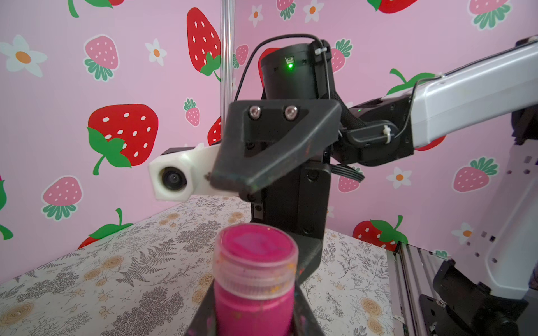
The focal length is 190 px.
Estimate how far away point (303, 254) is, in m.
0.128
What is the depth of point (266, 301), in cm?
6.5
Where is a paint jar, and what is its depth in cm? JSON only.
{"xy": [239, 307], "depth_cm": 6.4}
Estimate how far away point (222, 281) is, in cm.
6.8
